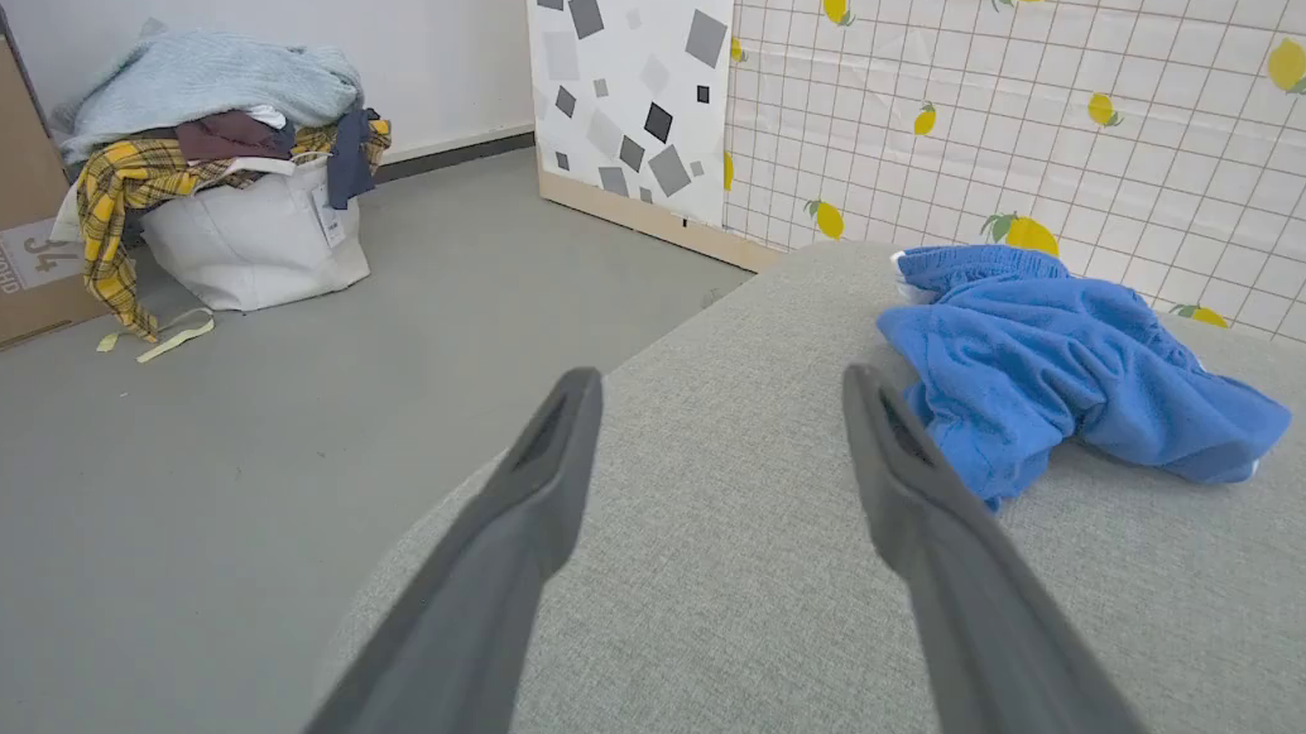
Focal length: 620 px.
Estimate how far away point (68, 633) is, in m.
0.629
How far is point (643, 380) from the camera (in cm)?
37.1
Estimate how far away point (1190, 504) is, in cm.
27.2
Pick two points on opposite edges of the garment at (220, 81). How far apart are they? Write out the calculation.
True size: about 51.7 cm
Edges: (63, 104), (348, 63)
Size in the image = sqrt((348 - 63)^2 + (104 - 63)^2) = 288 px
